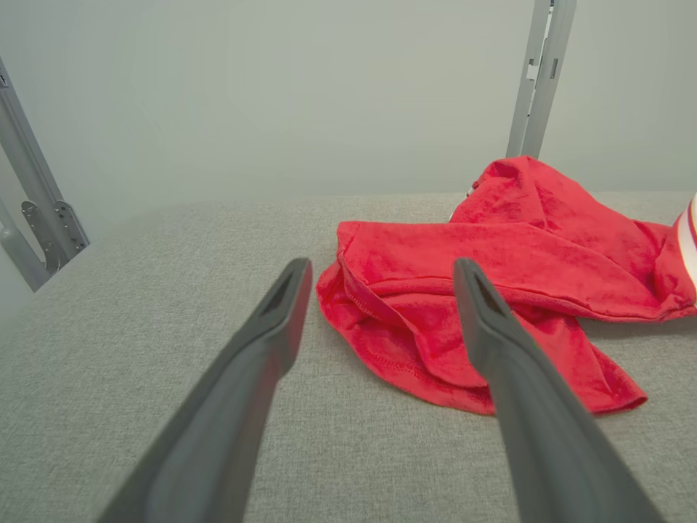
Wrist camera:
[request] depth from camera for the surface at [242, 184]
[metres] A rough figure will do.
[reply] ~0.78 m.
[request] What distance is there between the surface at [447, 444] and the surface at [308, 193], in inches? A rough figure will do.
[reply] ~26 in.
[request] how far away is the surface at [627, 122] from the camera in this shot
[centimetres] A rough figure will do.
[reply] ~70 cm.
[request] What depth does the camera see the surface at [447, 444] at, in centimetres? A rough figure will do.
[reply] ~19 cm.
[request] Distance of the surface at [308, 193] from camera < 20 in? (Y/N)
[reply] N.
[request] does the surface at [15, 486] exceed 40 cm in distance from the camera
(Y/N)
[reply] N.
